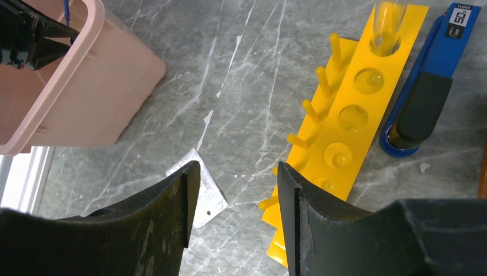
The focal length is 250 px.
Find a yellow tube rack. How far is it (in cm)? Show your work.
Pixel: (356, 115)
Opposite edges: (316, 74), (387, 104)
Span in pixels = √((387 - 316)² + (104 - 74)²) = 77 px
True span ≈ 6.8 cm
Distance from the camera = focal length × true span / span in pixels = 250 × 6.8 / 77 = 22.1 cm
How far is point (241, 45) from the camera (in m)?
0.351
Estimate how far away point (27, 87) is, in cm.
41.1
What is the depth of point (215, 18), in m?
0.376
